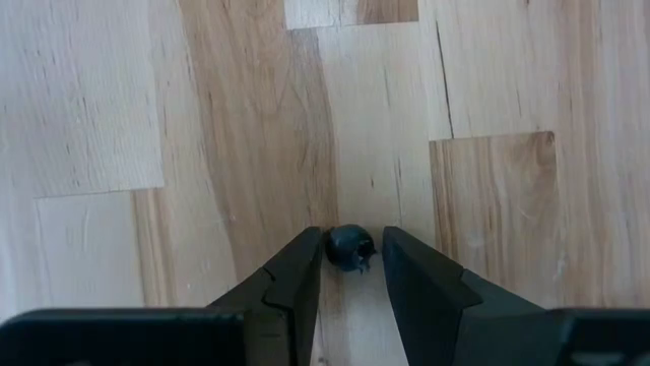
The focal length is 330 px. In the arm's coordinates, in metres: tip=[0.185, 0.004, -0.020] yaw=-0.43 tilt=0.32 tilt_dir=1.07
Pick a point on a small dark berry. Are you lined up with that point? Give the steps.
Small dark berry: pixel (349, 249)
Where the gripper would land: (358, 243)
Error right in the image ~ -0.004 m
Error up in the image ~ -0.001 m
Image right, in the arm's axes = (cos(yaw), sin(yaw)) = (cos(-0.43), sin(-0.43)) = (0.909, -0.417)
Image up, in the arm's axes = (-sin(yaw), cos(yaw)) = (0.417, 0.909)
Move = error right * image right + error up * image up = -0.004 * (0.909, -0.417) + (-0.001) * (0.417, 0.909) = (-0.004, 0.001) m
New position = tip + move = (0.185, 0.004) + (-0.004, 0.001) = (0.181, 0.005) m
Distance to move = sqrt((-0.004)**2 + 0.001**2) = 0.004 m
Lined up (within 0.02 m)? 0.004 < 0.02, so yes
